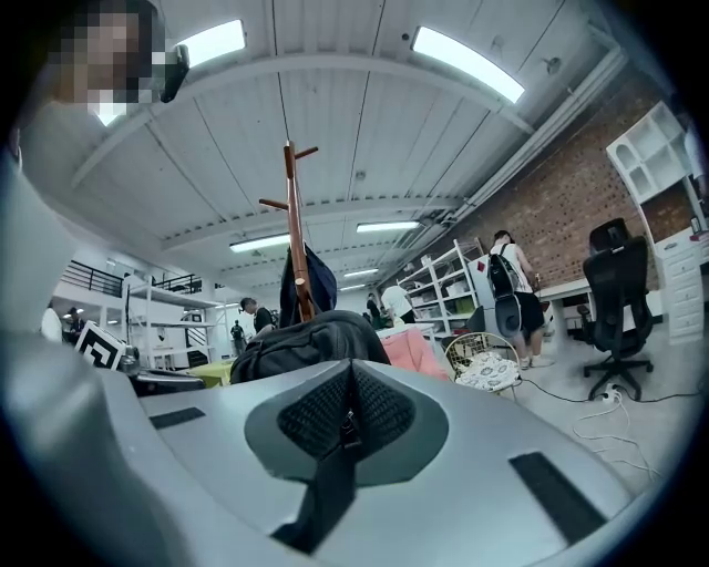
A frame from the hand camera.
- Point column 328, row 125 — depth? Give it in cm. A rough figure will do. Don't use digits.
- One hundred thirty-one centimetres
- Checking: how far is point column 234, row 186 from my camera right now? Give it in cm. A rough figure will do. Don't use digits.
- One hundred sixty-eight centimetres
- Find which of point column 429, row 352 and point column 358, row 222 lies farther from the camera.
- Point column 358, row 222
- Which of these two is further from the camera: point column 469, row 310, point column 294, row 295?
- Point column 469, row 310
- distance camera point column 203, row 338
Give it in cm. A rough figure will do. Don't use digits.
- Two hundred eighty-eight centimetres
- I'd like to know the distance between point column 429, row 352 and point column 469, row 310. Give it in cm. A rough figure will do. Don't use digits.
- Two hundred twenty-eight centimetres
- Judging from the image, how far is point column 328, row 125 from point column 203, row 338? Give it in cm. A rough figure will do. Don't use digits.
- Four hundred forty-nine centimetres
